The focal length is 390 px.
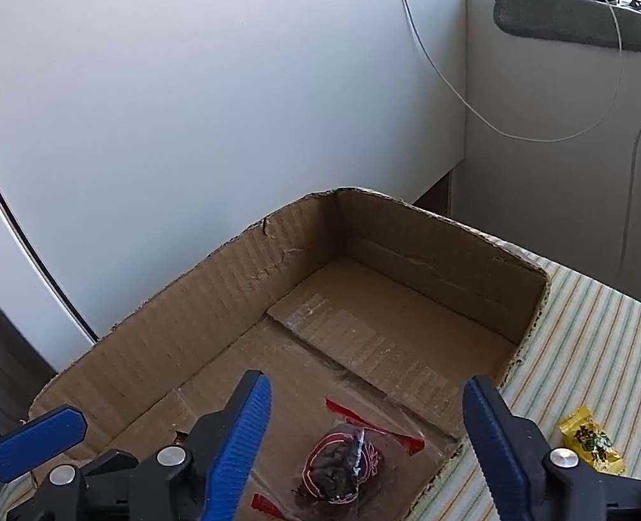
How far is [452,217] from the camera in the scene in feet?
2.46

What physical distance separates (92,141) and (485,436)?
0.871ft

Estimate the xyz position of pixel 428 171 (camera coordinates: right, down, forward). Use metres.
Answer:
(0.163, -0.138, 0.576)

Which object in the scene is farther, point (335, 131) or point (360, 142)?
point (360, 142)

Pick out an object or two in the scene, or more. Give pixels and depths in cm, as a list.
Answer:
- small yellow packet (590, 440): 15.2 cm
- shallow cardboard box (247, 274): 25.4 cm

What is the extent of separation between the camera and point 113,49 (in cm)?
20.3

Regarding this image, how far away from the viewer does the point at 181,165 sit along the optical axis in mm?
281

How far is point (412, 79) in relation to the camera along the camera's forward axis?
1.496 feet

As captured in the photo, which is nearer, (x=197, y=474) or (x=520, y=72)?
(x=197, y=474)

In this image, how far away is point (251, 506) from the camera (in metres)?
0.17

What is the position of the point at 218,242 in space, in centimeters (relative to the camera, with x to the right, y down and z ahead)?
(-9.0, -1.7, 33.5)

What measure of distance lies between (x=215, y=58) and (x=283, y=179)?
137mm

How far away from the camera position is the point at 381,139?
45.8cm

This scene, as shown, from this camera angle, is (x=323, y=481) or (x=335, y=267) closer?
(x=323, y=481)

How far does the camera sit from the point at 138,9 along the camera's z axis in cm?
20.1

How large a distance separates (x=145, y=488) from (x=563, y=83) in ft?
2.02

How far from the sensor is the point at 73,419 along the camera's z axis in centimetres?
11.1

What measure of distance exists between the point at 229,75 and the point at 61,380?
0.24 m
